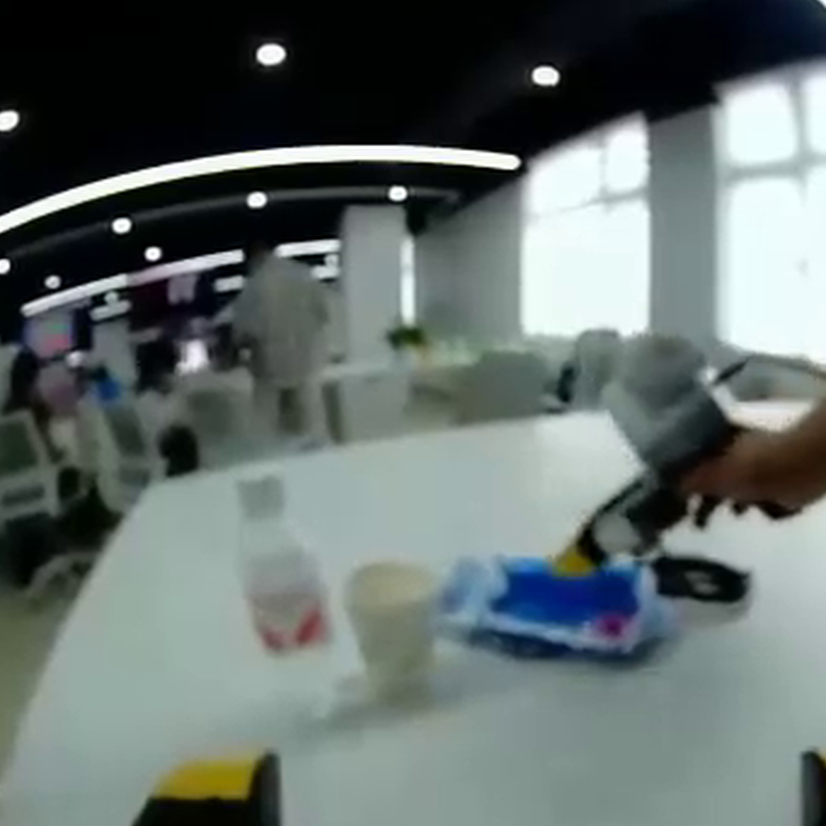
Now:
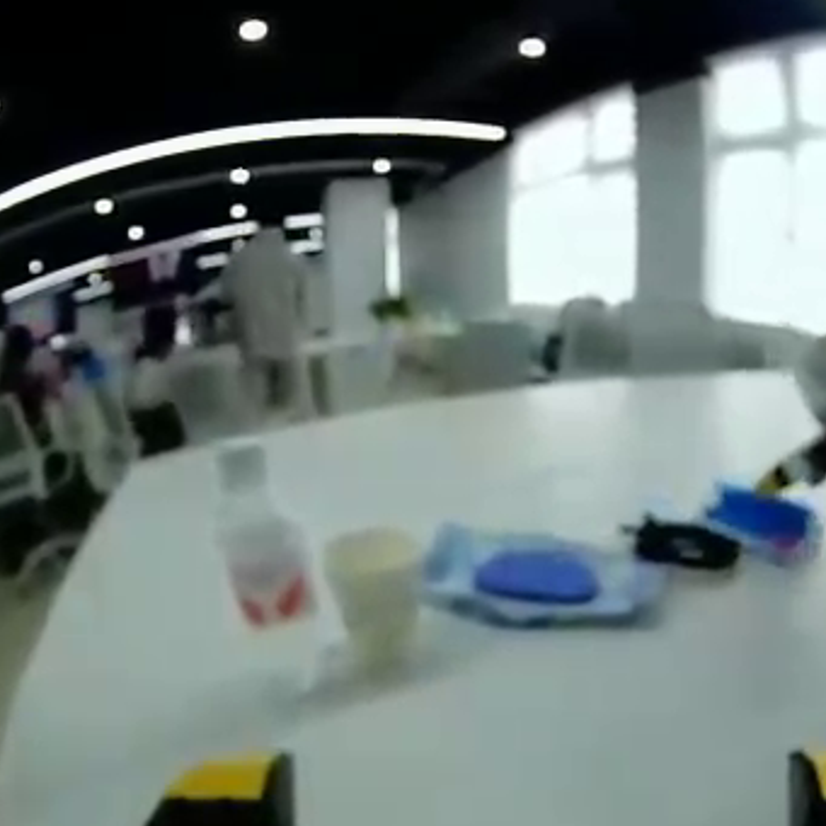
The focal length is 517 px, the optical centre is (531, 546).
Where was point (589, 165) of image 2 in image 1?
[603, 195]
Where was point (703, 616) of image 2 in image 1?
[716, 649]
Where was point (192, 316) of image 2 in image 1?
[208, 339]
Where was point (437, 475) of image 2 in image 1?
[452, 507]
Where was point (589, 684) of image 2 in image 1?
[602, 715]
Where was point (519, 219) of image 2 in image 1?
[533, 249]
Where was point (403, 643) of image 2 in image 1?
[419, 673]
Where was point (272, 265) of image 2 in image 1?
[288, 290]
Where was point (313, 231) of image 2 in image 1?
[329, 257]
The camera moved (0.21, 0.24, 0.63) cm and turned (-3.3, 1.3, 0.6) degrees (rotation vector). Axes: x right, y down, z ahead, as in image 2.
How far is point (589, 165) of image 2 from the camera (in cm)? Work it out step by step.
Same point in image 1: (603, 195)
Lens distortion: too large to triangulate
Estimated depth ≈ 319.7 cm
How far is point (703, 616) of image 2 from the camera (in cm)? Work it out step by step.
Same point in image 1: (716, 649)
Lens distortion: too large to triangulate
Estimated depth ≈ 41.1 cm
